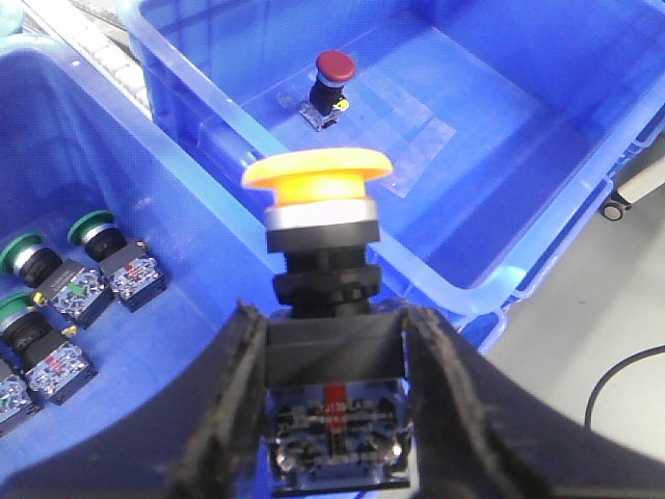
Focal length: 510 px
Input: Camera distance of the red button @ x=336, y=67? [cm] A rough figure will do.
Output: Maybe 49 cm.
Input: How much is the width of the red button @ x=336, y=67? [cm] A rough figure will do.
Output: Something like 4 cm.
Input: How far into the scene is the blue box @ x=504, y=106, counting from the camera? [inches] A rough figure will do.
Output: That's 24 in.
